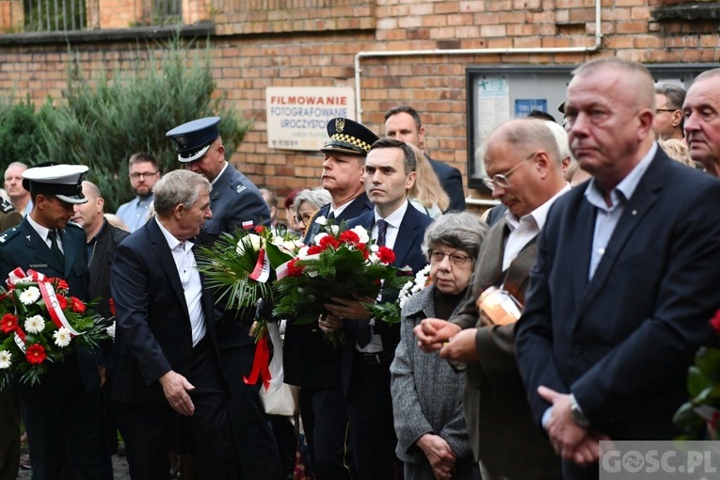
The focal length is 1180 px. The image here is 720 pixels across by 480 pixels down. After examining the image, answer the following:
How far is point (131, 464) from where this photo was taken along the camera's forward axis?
22.8 feet

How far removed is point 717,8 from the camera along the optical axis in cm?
846

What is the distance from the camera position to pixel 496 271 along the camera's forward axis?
14.3 feet

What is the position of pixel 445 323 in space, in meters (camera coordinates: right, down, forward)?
(0.32, 0.31, 4.37)

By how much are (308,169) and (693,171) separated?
859 cm

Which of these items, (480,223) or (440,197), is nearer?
(480,223)

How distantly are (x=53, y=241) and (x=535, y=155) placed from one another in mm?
3946

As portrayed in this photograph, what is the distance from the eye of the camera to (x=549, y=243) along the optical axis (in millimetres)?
3873

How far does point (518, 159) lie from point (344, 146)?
2869 mm

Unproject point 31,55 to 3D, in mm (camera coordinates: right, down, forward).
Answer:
(-4239, -2387, 15234)

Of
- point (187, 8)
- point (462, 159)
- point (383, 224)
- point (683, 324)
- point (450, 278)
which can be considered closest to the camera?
point (683, 324)

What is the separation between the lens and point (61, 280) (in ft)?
23.2

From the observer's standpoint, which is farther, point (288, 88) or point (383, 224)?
point (288, 88)

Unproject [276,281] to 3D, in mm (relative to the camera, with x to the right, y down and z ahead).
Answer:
(-446, 223, 6289)

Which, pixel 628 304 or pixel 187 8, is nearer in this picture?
pixel 628 304

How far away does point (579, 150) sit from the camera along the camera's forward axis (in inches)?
142

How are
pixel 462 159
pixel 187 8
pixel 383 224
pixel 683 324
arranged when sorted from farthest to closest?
pixel 187 8, pixel 462 159, pixel 383 224, pixel 683 324

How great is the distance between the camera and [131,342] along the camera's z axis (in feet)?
21.8

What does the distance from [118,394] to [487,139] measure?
129 inches

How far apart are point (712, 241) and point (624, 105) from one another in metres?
0.49

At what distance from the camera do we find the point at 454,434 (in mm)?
5336

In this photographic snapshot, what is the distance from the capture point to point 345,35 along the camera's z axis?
11469 mm

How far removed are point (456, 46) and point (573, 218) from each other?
681 centimetres
